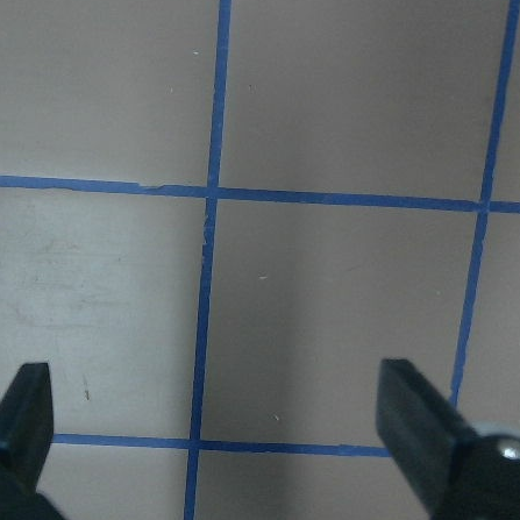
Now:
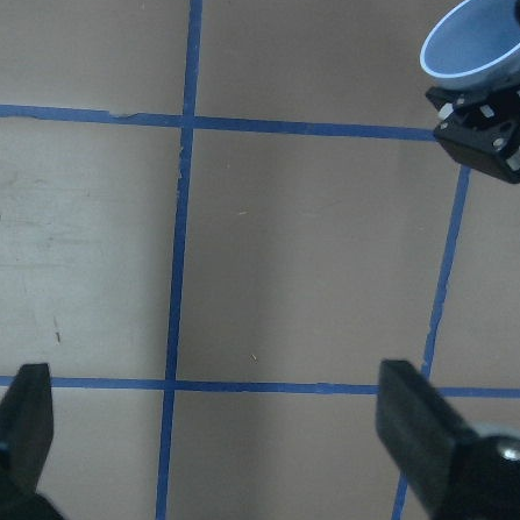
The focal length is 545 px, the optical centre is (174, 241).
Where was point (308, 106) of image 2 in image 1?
[325, 178]
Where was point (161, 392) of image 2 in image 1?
[185, 452]
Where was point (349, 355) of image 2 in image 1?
[371, 417]
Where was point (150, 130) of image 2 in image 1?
[177, 201]
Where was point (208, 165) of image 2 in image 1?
[231, 233]
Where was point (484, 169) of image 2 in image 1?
moved
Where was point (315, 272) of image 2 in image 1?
[336, 335]
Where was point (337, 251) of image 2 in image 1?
[357, 315]
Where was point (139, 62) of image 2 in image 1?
[167, 139]
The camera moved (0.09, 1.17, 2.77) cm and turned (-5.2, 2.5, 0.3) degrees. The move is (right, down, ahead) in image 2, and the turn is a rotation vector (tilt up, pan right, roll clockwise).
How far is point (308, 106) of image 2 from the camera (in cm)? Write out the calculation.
In image 1: (325, 178)
Lens distortion: small
Without the rotation = (325, 178) rotated by (5.2, -2.5, -0.3) degrees = (301, 127)
Parallax in y = 127 − 106 = 21 px
Pixels from centre = 127 − 241 = -114 px
Depth = (focal length × move down − pixels from centre × move ahead) ÷ parallax = (545 × 1.17 − (-114) × 2.77) ÷ 21 = (637.65 − (-315.78)) ÷ 21 = 953.43 ÷ 21 = 45.4 cm
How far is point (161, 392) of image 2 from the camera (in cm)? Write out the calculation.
In image 1: (185, 452)
Lens distortion: small
Without the rotation = (185, 452) rotated by (5.2, -2.5, -0.3) degrees = (162, 397)
Parallax in y = 397 − 392 = 5 px, too small to triangulate
Estimated depth ≈ 50.3 cm
